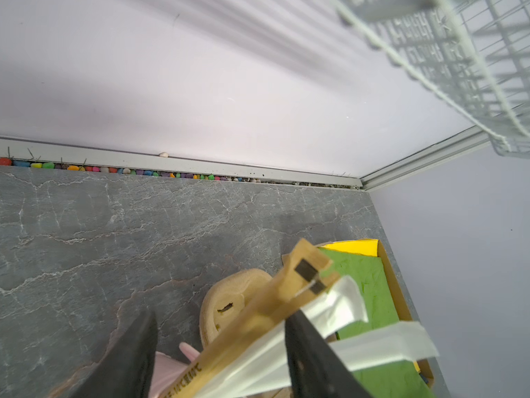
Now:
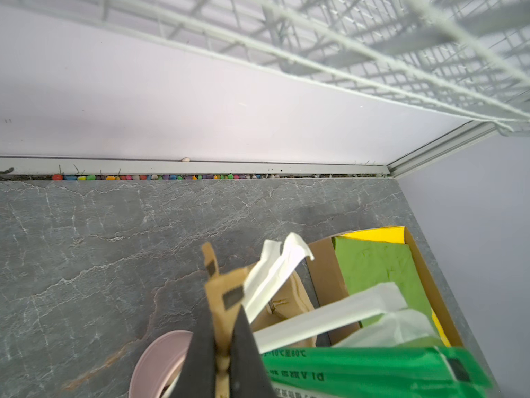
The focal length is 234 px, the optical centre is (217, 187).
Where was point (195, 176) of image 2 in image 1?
[173, 174]
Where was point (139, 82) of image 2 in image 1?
[115, 56]
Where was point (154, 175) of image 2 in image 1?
[126, 169]
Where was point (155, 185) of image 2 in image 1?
[126, 181]
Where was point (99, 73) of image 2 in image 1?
[64, 37]
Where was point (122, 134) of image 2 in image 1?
[91, 118]
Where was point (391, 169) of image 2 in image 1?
[364, 182]
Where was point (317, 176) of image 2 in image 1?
[297, 184]
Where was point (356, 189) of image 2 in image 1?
[334, 199]
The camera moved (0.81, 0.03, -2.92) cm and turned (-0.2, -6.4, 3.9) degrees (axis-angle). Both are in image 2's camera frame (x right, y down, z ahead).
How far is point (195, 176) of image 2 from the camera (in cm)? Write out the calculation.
In image 1: (173, 174)
Lens distortion: small
With the camera's turn undone = (173, 174) rotated by (0.2, 6.4, -3.9) degrees = (199, 175)
Parallax in x = 199 - 195 = 4 px, too small to triangulate
Depth by eye ≈ 37.1 cm
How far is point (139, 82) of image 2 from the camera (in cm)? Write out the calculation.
In image 1: (115, 56)
Lens distortion: small, but non-square pixels can throw off triangulation
Depth by eye ≈ 23.1 cm
